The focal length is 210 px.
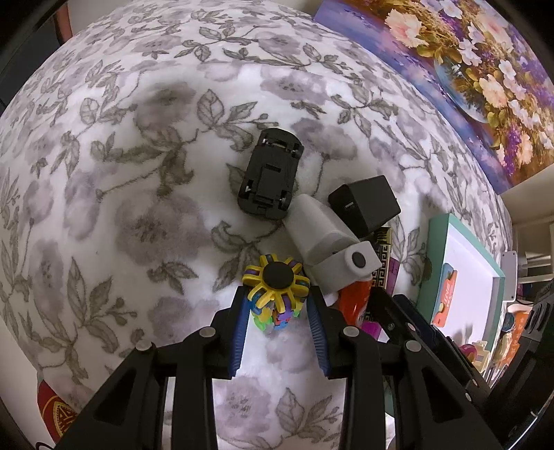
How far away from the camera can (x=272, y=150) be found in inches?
5.58

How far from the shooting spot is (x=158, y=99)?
14.7 centimetres

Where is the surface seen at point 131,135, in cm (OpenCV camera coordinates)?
(-12.5, -8.9, 13.7)

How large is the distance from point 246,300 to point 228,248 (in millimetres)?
54

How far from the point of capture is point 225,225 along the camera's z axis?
5.85 inches

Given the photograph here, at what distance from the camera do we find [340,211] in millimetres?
163

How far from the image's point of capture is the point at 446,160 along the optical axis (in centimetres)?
23.2

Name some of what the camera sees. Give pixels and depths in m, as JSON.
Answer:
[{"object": "floral cloth", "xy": [137, 207], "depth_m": 0.133}, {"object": "grey camera-shaped toy", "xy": [332, 243], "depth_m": 0.121}, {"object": "orange lighter", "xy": [355, 302], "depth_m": 0.127}, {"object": "yellow spinner toy", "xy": [275, 288], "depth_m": 0.109}, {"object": "black toy car", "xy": [270, 180], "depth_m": 0.135}]

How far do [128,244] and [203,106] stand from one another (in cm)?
13.3

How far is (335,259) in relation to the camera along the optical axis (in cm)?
11.5

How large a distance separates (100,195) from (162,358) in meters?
0.141

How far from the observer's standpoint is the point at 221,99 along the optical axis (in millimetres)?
163

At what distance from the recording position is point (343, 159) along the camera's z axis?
0.183m

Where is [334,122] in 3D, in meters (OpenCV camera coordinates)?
(0.059, -0.118, 0.188)

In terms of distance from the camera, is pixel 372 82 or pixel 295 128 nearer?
pixel 295 128

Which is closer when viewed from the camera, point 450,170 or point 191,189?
point 191,189

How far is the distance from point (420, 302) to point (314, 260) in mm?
144

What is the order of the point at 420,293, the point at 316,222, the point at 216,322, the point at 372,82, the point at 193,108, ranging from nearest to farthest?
the point at 216,322 < the point at 316,222 < the point at 193,108 < the point at 420,293 < the point at 372,82
